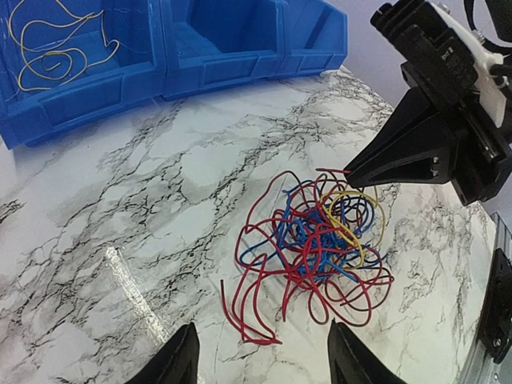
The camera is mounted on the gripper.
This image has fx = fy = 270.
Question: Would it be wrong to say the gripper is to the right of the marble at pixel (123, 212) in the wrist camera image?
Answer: No.

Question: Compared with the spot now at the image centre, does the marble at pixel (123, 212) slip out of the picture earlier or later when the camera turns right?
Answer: Earlier.

